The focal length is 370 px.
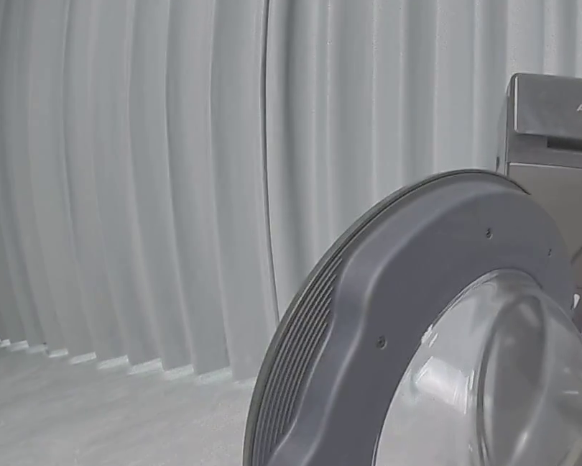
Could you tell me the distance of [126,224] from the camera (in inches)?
57.47

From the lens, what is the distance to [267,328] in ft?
4.093

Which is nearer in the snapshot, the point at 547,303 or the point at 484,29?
the point at 547,303

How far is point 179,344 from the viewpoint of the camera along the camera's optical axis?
1461 millimetres

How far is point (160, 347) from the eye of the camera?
146.4cm

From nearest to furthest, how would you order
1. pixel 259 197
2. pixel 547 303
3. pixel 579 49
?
pixel 547 303 → pixel 579 49 → pixel 259 197

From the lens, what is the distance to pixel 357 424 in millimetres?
213

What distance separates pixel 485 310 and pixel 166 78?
1.281 meters

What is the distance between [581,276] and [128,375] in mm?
1638

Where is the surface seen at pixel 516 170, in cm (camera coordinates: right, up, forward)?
(28.7, 9.5, 43.7)

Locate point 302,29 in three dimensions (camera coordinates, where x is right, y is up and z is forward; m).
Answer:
(-0.001, 0.592, 1.083)

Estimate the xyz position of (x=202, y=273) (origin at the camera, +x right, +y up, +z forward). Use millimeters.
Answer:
(-307, -132, 1348)

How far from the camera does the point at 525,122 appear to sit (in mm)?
415

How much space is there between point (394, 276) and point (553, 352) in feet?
0.588

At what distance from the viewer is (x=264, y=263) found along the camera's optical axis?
119.2cm

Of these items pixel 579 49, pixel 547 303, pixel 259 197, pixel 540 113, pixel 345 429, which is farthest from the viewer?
pixel 259 197

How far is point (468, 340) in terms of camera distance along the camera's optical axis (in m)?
0.233

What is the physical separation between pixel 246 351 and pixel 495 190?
116.3cm

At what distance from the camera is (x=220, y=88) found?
3.884 feet

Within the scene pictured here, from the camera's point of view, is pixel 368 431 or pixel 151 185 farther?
pixel 151 185

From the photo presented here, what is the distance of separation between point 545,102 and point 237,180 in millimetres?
944

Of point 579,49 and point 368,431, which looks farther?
point 579,49

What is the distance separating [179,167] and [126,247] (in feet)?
1.341
